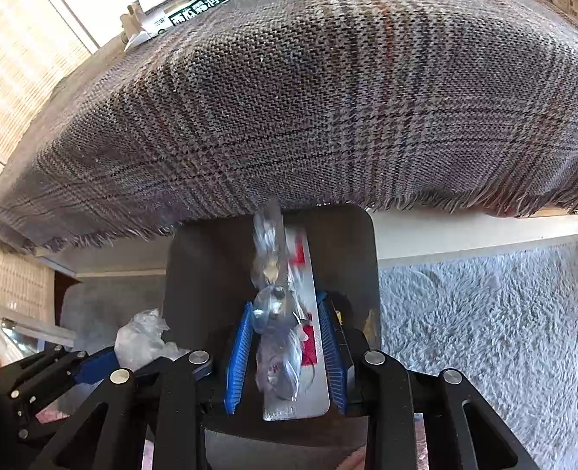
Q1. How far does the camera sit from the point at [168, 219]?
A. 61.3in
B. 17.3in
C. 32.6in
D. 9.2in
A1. D

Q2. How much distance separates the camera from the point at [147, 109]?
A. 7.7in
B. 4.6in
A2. B

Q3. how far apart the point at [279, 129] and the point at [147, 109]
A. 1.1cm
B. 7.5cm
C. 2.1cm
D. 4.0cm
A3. B

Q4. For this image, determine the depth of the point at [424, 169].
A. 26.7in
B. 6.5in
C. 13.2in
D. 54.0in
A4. B

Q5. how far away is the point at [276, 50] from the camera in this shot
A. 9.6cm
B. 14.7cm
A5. A

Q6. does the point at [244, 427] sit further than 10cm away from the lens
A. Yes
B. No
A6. A

